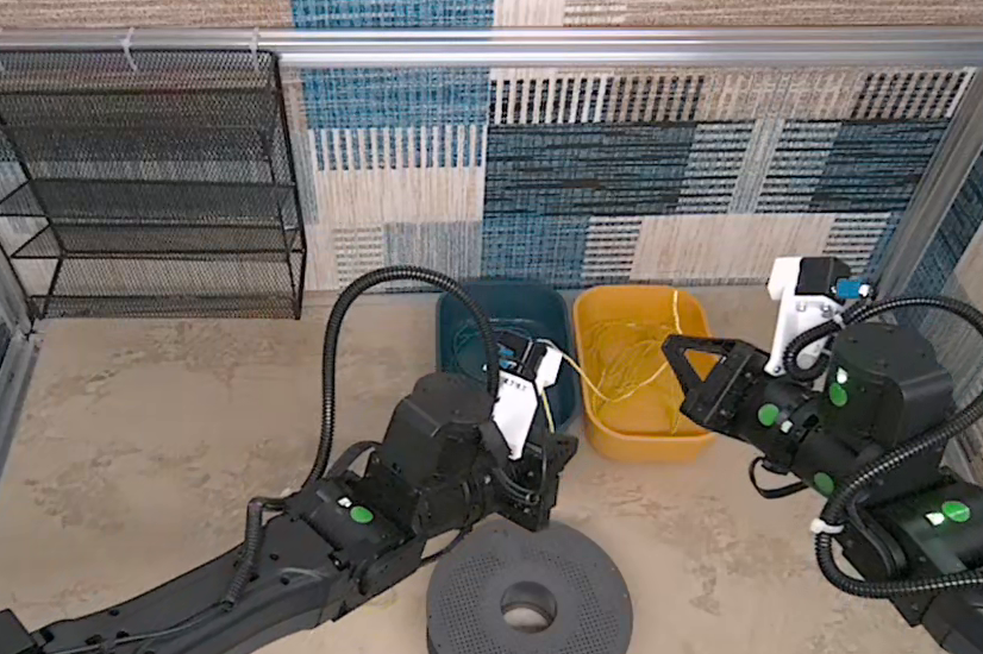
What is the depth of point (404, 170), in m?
1.13
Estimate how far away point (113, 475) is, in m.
1.06
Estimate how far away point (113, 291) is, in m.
1.25
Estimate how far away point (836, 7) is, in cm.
97.7
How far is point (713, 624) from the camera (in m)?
0.94
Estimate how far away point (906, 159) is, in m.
1.14
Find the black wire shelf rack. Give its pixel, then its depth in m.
(108, 182), 1.122 m
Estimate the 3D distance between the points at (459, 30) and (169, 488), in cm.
61.1
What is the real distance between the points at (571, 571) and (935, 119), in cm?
72.0
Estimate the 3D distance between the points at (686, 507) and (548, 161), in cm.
45.5
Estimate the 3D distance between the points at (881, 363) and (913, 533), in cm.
10.2
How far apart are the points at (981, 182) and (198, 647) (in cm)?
106.3
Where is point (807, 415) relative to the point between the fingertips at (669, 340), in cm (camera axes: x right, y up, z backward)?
6.4, -5.8, 11.6
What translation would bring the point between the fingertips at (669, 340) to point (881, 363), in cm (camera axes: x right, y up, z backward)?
7.3, -2.4, 19.9
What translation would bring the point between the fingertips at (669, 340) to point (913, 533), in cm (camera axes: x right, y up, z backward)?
8.3, -12.3, 21.8
